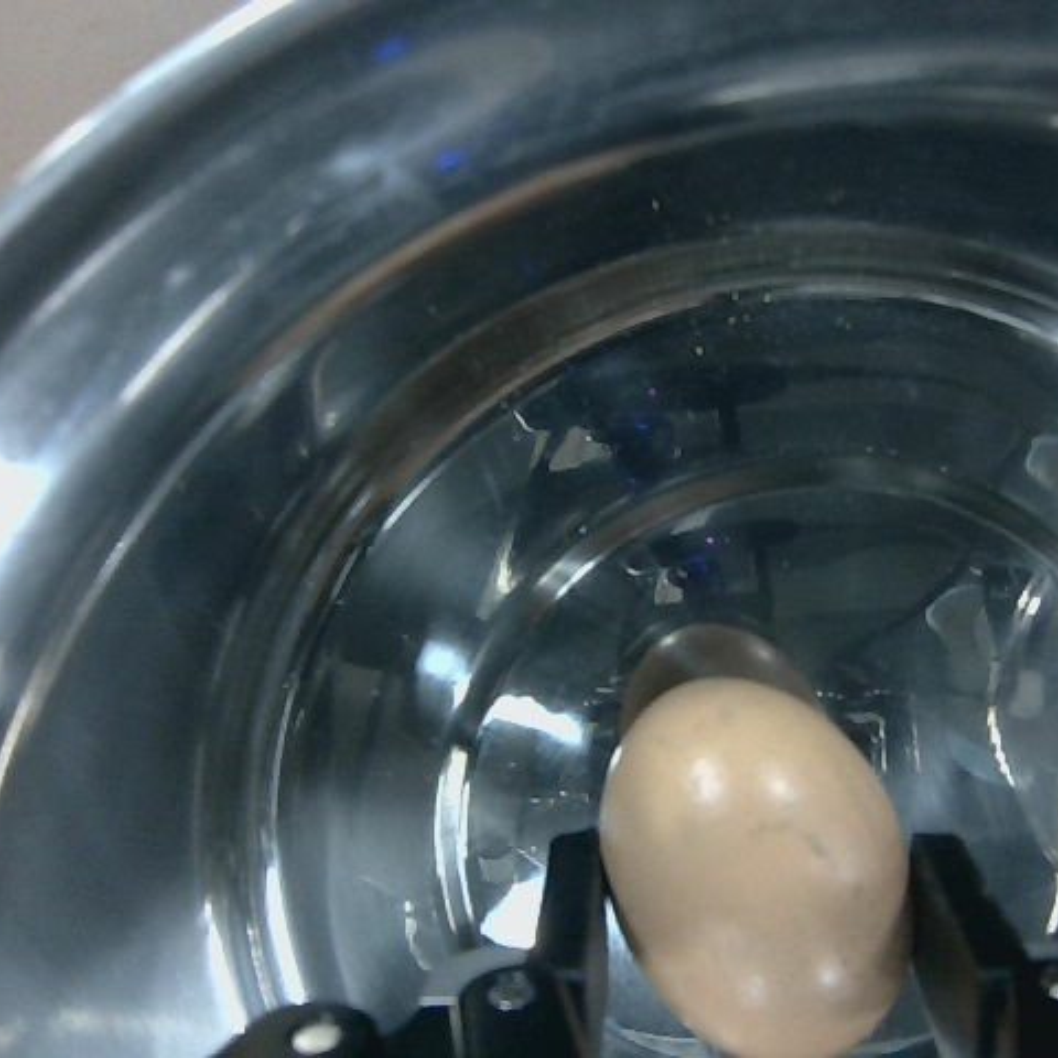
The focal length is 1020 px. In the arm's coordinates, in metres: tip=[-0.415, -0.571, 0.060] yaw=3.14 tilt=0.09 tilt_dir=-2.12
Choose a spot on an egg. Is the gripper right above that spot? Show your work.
Egg: pixel (754, 860)
Spot straight below the gripper: (755, 899)
Offset right in the picture ~ -0.003 m
Offset up in the picture ~ 0.016 m
Picture right, in the arm's axes = (cos(yaw), sin(yaw)) = (cos(3.14), sin(3.14)) = (-1.000, 0.002)
Picture up, in the arm's axes = (-sin(yaw), cos(yaw)) = (-0.002, -1.000)
Move = offset right * picture right + offset up * picture up = -0.003 * (-1.000, 0.002) + 0.016 * (-0.002, -1.000) = (0.003, -0.016) m
Goal = tip + move = (-0.415, -0.571) + (0.003, -0.016) = (-0.412, -0.587) m
Distance to move = sqrt(0.003**2 + (-0.016)**2) = 0.016 m
Lined up (within 0.02 m)? 0.016 < 0.02, so yes
